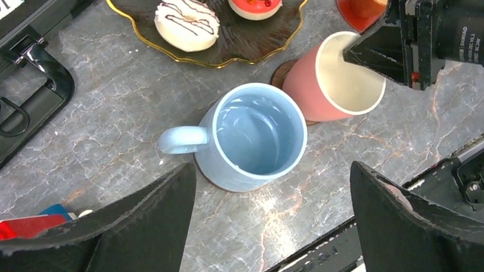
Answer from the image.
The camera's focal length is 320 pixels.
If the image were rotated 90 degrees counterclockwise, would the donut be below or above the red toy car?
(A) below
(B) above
B
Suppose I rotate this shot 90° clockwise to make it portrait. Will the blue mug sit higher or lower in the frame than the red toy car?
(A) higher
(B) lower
B
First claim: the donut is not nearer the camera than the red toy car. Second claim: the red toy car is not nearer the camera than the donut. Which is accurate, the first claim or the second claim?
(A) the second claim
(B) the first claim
B
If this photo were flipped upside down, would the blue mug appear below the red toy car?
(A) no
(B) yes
B
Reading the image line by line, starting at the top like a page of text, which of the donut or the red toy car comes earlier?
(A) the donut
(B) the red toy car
A
